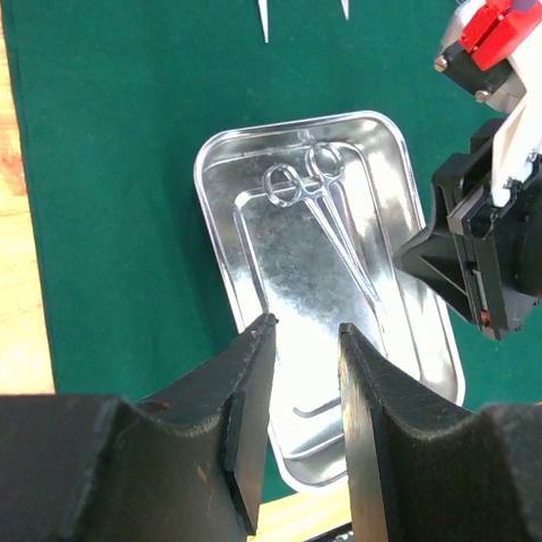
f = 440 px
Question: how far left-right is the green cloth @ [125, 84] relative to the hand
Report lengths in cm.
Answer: 12.2 cm to the left

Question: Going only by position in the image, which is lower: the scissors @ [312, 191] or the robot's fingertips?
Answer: the robot's fingertips

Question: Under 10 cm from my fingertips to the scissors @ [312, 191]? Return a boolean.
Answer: false

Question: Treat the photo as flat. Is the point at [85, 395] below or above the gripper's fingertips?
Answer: below

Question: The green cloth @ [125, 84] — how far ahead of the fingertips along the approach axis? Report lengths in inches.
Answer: 7.7 in

